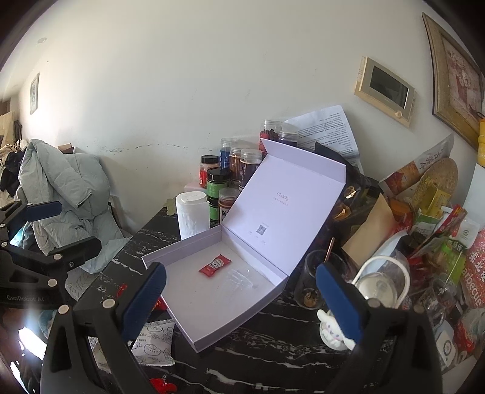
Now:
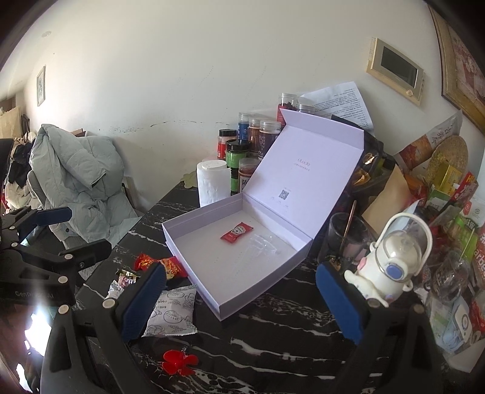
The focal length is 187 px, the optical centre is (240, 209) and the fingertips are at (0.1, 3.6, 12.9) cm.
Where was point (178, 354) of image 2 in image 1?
[158, 381]
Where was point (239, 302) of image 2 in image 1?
[215, 336]
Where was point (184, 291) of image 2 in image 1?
[162, 325]
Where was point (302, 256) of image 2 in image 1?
[278, 291]
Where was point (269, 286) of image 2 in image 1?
[244, 320]
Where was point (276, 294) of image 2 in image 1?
[250, 328]
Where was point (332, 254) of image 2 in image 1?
[309, 288]
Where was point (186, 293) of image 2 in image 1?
[164, 327]
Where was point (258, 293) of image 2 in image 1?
[233, 327]
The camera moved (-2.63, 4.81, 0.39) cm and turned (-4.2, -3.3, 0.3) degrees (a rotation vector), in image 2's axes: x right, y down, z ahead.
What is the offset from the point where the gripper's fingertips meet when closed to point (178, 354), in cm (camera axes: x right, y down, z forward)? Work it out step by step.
Match in image 1: (158, 381)
Lens distortion: too large to triangulate
Estimated depth: about 18.3 cm
Right of the camera: about -8.3 cm
Down from the camera: about 19.2 cm
Offset = (right, down, depth) - fingertips = (-8.3, 19.2, 18.3) - (0.1, 3.6, 12.9) = (-8.4, 15.6, 5.4) cm
Between the fingers? no
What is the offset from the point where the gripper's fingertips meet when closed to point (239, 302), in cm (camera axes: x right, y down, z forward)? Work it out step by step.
Match in image 1: (215, 336)
Lens distortion: too large to triangulate
Estimated depth: about 26.8 cm
Right of the camera: about -0.1 cm
Down from the camera: about 14.5 cm
Offset = (right, down, depth) - fingertips = (-0.1, 14.5, 26.8) - (0.1, 3.6, 12.9) = (-0.2, 10.9, 13.9) cm
Between the fingers? no
